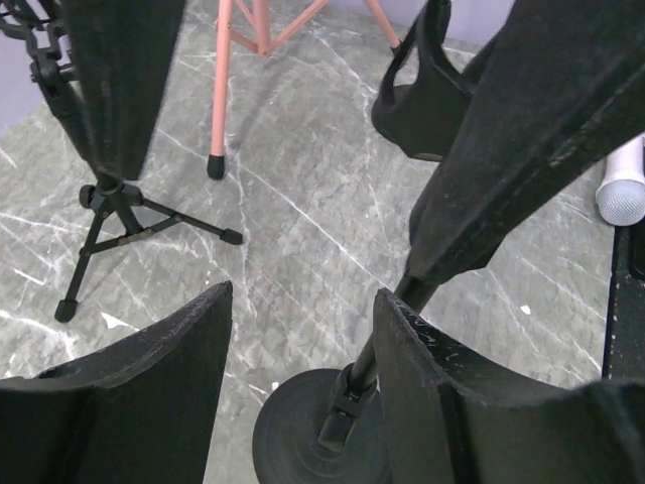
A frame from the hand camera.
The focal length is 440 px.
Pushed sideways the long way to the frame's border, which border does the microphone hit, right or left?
Left.
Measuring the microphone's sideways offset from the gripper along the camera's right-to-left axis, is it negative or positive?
Negative.
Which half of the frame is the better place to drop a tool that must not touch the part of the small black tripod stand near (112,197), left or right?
Right.
